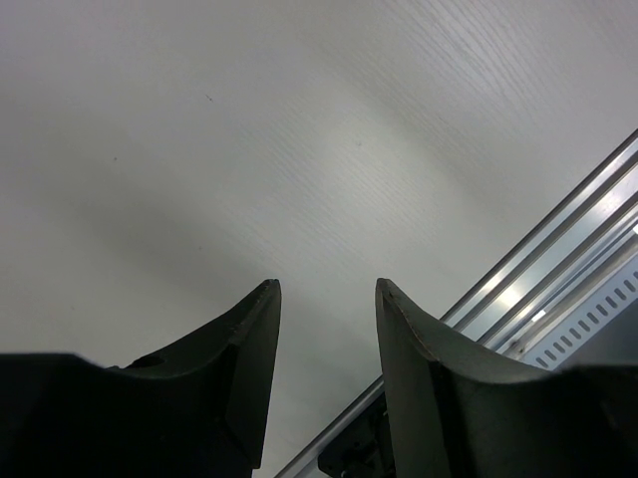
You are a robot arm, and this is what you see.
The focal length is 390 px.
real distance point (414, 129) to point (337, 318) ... 17.5 cm
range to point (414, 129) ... 30.2 cm
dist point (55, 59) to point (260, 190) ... 16.7 cm
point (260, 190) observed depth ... 30.9 cm
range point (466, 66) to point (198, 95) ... 19.9 cm
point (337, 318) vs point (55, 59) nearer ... point (55, 59)
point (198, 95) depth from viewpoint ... 28.2 cm
